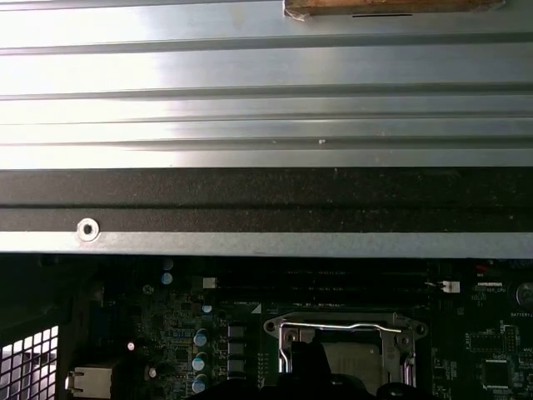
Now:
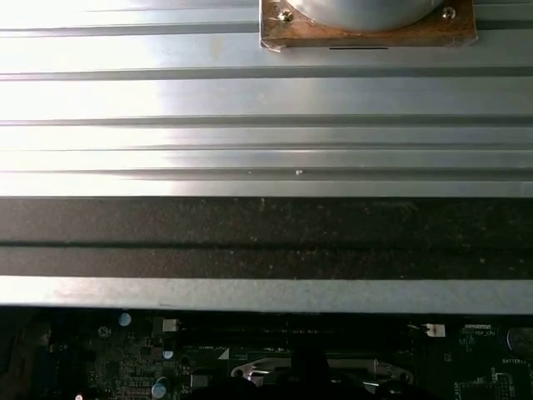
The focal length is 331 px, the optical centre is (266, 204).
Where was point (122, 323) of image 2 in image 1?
[164, 282]
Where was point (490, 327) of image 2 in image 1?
[501, 284]
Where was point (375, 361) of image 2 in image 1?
[394, 314]
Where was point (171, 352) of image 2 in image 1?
[210, 307]
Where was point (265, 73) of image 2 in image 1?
[288, 43]
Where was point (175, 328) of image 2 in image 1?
[214, 286]
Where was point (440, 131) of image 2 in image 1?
[461, 99]
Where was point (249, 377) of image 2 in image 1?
[280, 329]
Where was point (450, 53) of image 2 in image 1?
[475, 19]
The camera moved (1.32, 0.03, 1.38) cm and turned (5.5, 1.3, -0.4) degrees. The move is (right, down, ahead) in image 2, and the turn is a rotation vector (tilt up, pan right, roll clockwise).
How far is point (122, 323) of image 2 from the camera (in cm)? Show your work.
In image 1: (164, 282)
Lens distortion: small
Without the rotation = (164, 282) rotated by (-5.5, -1.3, 0.4) degrees = (152, 316)
Disparity in x = 152 − 122 = 30 px
Pixels from centre = 152 − 266 = -114 px
Depth = (focal length × move right − pixels from centre × move ahead) ÷ disparity = (331 × 1.32 − (-114) × 1.38) ÷ 30 = (436.92 − (-157.32)) ÷ 30 = 594.24 ÷ 30 = 19.8 cm
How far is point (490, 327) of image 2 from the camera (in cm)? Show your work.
In image 1: (501, 284)
Lens distortion: small
Without the rotation = (501, 284) rotated by (-5.5, -1.3, 0.4) degrees = (496, 319)
Disparity in y = 319 − 327 = -8 px, too small to triangulate
Depth ≈ 18.8 cm
